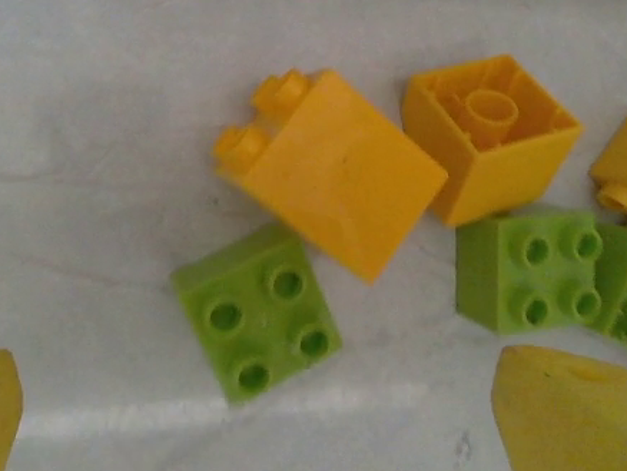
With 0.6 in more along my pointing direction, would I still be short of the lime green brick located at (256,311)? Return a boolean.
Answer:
true
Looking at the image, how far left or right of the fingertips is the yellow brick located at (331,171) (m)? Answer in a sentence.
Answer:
Centering the tool tip on the yellow brick located at (331,171) calls for a sideways translation of 0.017 m right.
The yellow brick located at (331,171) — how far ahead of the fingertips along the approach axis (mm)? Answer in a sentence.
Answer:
Only counting the approach direction, the yellow brick located at (331,171) is forward of the fingertip plane by 40 mm.
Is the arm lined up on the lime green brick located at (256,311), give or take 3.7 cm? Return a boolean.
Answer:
true
